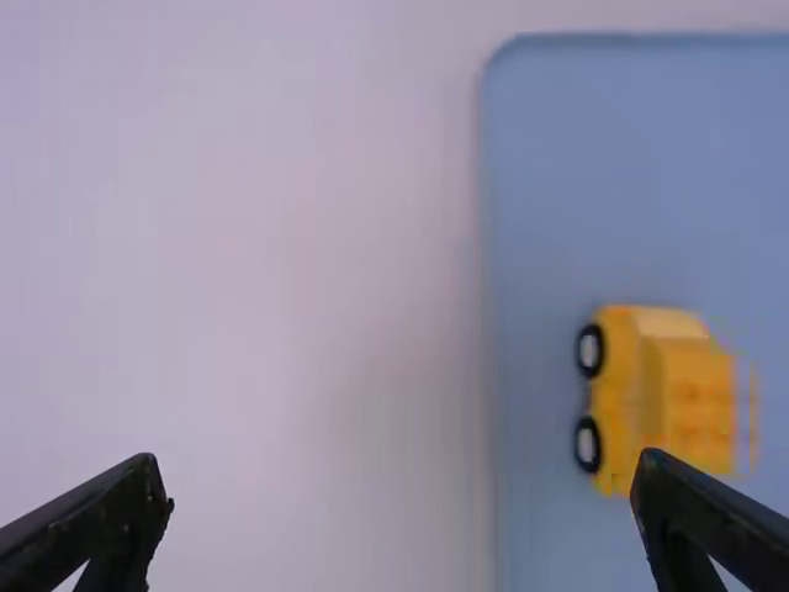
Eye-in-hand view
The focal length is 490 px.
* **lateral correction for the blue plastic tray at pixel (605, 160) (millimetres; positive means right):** 118
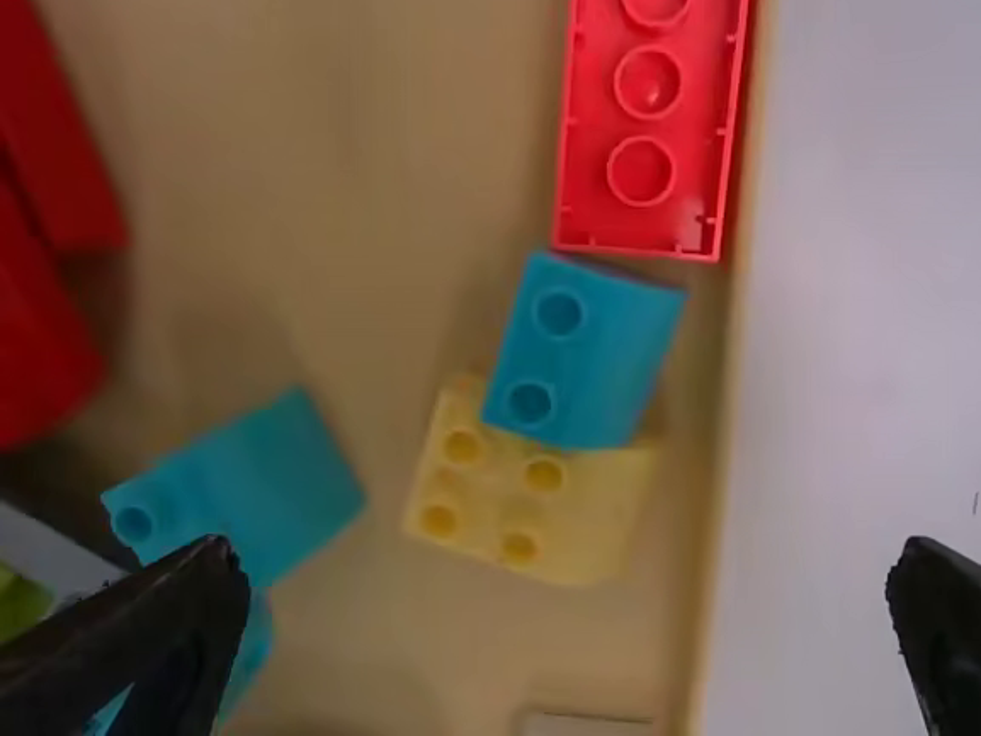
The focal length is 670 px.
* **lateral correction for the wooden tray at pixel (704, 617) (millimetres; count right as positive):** 34
